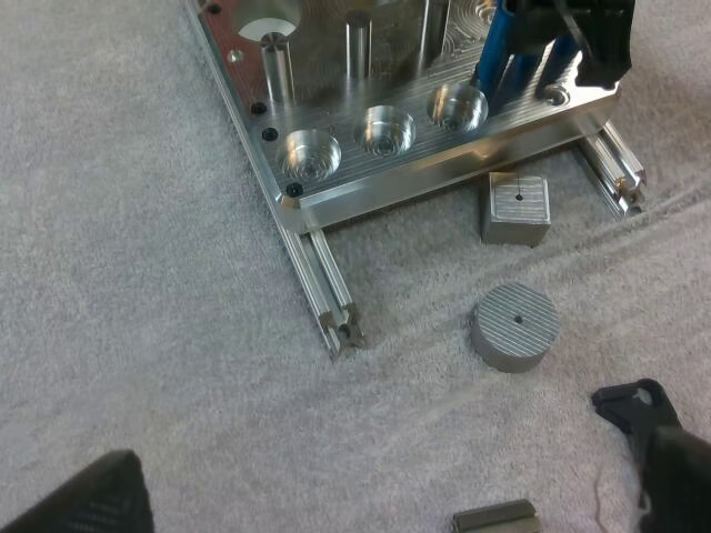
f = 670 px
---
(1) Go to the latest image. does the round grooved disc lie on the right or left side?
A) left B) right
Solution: B) right
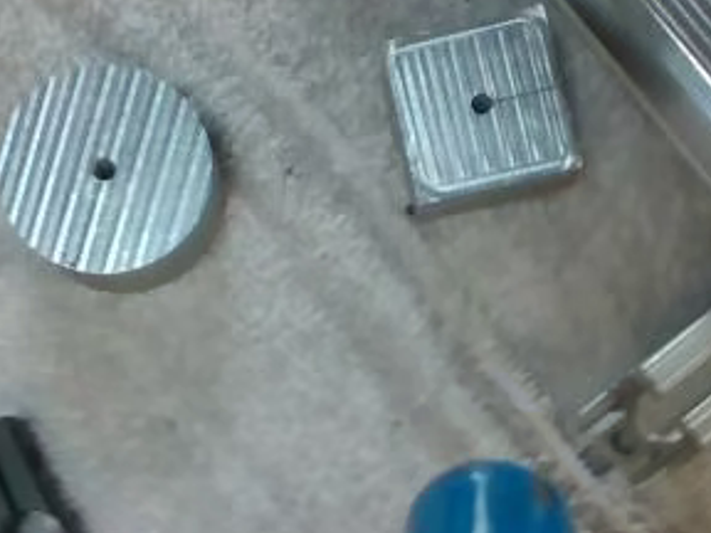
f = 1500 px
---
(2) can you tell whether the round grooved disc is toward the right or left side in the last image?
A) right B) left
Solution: B) left
